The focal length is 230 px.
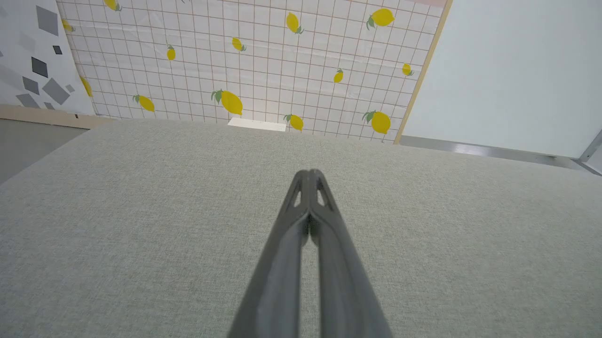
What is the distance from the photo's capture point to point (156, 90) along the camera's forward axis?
0.856 m

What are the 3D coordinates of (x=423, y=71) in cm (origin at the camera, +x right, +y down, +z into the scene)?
(43.7, -31.1, 79.4)

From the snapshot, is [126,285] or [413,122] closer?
[126,285]

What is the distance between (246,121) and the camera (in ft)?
2.941

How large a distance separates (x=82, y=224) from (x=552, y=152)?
182.0 cm

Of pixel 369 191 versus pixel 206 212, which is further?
pixel 369 191

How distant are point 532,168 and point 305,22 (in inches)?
27.27

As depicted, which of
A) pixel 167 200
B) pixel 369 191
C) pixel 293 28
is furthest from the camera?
pixel 293 28

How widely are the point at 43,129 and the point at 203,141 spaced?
1.115 metres

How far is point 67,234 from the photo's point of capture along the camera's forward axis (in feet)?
0.633

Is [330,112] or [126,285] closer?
[126,285]

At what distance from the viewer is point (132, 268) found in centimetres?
17.4

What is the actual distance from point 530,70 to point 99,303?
146.3 centimetres

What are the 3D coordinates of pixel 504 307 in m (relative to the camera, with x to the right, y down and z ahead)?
(0.169, 0.121, 0.177)

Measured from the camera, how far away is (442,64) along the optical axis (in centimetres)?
94.1

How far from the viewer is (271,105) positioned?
0.880 metres

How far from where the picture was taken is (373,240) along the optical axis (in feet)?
0.717

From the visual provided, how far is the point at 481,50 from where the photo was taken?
35.63 inches

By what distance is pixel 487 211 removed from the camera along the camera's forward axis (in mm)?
273

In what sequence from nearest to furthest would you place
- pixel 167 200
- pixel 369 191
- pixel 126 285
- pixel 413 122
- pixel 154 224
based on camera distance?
1. pixel 126 285
2. pixel 154 224
3. pixel 167 200
4. pixel 369 191
5. pixel 413 122

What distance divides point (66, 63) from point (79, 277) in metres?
1.032

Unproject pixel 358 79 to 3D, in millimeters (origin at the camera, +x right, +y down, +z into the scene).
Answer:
(211, -288, 816)

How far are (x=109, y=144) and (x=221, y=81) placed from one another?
57.7 centimetres
